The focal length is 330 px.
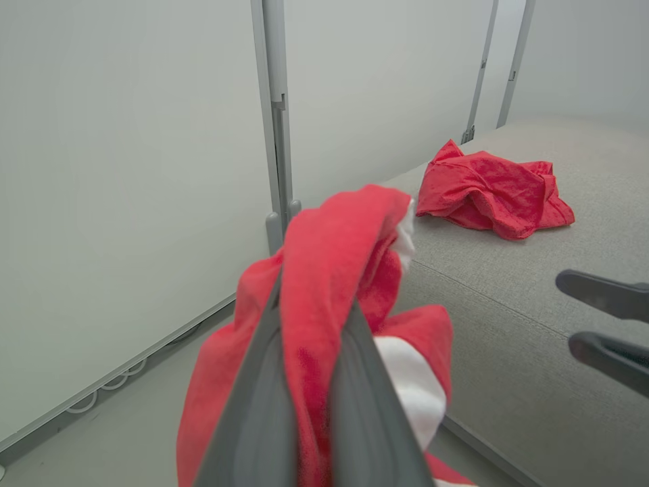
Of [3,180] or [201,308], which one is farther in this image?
[201,308]

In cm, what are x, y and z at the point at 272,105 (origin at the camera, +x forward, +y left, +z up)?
(69.3, 11.0, 29.3)

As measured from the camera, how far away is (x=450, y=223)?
50.6cm

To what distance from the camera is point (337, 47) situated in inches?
29.69

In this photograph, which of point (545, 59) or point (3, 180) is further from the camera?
point (545, 59)

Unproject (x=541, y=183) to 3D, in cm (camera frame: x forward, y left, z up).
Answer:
(43.3, -28.7, 7.9)

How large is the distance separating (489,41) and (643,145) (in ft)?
2.531

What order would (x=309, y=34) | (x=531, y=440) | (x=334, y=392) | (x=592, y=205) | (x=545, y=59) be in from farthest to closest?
(x=545, y=59) → (x=309, y=34) → (x=592, y=205) → (x=531, y=440) → (x=334, y=392)

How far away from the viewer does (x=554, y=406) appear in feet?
1.206

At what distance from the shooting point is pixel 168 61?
50.2cm

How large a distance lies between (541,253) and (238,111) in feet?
1.841

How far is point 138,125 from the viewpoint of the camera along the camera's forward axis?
50.6cm

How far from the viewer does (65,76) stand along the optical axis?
41.4cm

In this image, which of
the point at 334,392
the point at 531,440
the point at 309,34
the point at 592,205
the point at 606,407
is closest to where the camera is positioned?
the point at 334,392

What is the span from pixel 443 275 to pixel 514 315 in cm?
9.5

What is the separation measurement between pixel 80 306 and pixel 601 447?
74.0 cm

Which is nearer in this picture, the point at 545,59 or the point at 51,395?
the point at 51,395

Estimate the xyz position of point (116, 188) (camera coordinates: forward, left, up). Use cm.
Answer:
(51.6, 33.2, 8.8)

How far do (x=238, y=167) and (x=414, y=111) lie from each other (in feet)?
2.364

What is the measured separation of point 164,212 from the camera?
0.593 meters

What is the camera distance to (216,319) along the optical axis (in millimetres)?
841

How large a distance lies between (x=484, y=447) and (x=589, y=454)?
0.156 metres

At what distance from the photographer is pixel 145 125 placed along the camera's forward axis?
0.513 m
